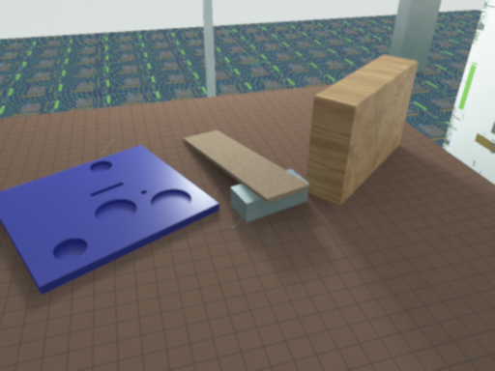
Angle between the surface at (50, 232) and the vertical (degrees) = 90 degrees
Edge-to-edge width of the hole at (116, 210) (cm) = 3.9cm
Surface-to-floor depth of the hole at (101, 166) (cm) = 0.5cm
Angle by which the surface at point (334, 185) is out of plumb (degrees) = 0 degrees
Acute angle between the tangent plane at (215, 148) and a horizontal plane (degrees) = 8 degrees
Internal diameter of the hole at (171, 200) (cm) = 4.0cm
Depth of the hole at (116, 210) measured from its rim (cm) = 0.5cm
